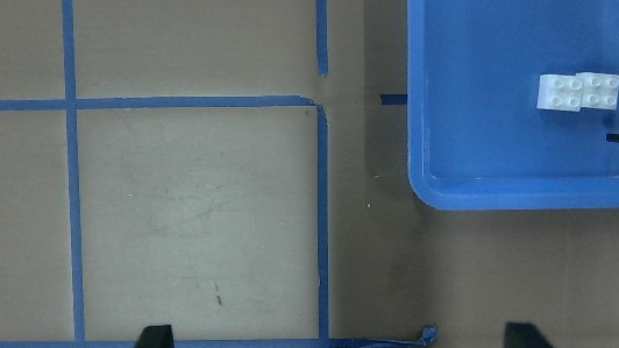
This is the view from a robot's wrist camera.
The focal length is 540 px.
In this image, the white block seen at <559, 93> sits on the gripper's right.
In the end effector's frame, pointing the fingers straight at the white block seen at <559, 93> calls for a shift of 22 cm right and 6 cm up.
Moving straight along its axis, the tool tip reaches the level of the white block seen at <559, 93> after 34 cm.
